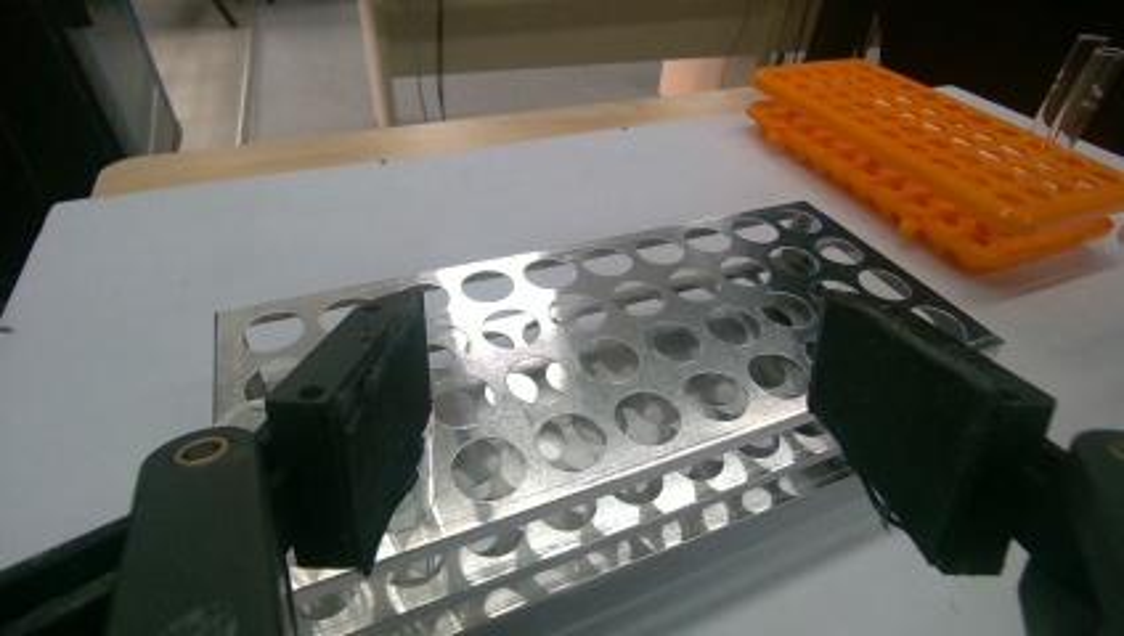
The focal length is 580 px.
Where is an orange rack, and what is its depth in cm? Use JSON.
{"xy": [982, 192], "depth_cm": 33.1}
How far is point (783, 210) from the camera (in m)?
0.253
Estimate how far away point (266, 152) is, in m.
0.455
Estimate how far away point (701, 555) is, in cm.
20.9
